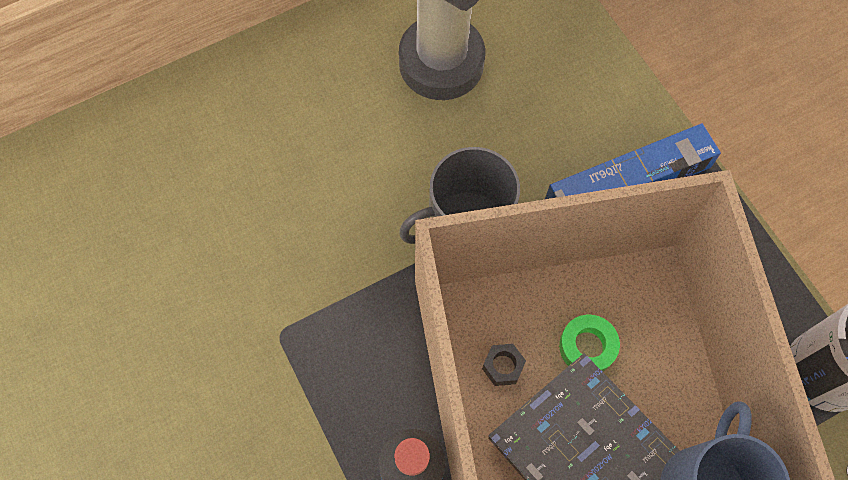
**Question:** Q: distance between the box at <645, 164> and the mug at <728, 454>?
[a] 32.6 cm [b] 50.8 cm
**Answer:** [a]

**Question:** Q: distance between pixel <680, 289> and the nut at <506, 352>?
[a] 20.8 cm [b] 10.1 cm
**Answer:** [a]

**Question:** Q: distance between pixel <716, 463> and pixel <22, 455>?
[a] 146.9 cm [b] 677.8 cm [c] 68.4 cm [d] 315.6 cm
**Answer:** [c]

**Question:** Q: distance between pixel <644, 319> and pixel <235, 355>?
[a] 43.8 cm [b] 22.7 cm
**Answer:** [a]

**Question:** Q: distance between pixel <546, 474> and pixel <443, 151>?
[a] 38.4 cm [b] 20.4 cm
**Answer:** [a]

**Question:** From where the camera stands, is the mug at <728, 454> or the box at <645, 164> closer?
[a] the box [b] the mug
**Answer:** [b]

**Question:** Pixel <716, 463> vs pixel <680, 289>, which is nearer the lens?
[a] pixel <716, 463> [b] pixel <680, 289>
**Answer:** [a]

